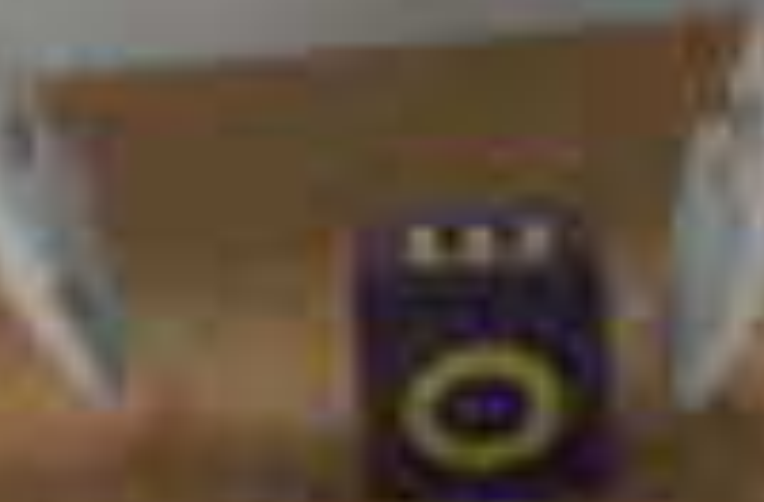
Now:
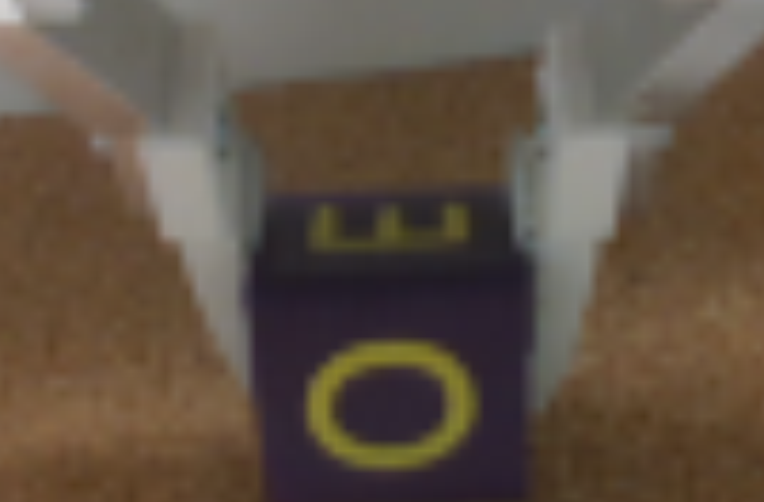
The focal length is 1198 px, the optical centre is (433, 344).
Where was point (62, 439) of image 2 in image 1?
[150, 358]
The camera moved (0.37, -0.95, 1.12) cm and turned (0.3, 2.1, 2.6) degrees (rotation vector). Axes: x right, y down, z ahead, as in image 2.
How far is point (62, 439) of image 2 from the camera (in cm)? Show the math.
Same point in image 1: (150, 358)
Lens distortion: small
Without the rotation = (150, 358) rotated by (-0.3, -2.1, -2.6) degrees = (104, 378)
Disparity in y = 378 - 439 = -61 px
Pixels from centre = 378 - 344 = 34 px
Depth = (focal length * move down - pixels from centre * move ahead) / disparity = (1198 * (-0.95) - 34 * 1.12) / (-61) = (-1138.1 - 38.08) / (-61) = -1176.18 / (-61) = 19.3 cm
